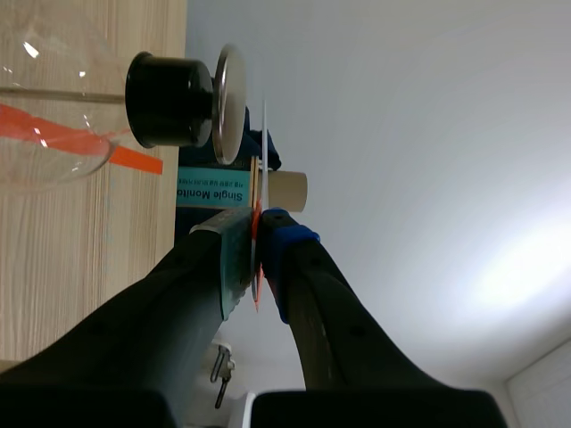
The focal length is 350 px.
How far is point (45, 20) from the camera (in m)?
0.24
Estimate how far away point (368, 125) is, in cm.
103.9
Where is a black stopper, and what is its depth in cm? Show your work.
Pixel: (167, 89)
Endpoints: (169, 58), (169, 144)
Size in pixels = 144 - 58 = 86 px
Physical size ≈ 3.4 cm
Distance = focal length * physical size / size in pixels = 350 * 3.4 / 86 = 13.8 cm
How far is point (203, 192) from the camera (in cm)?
59.4
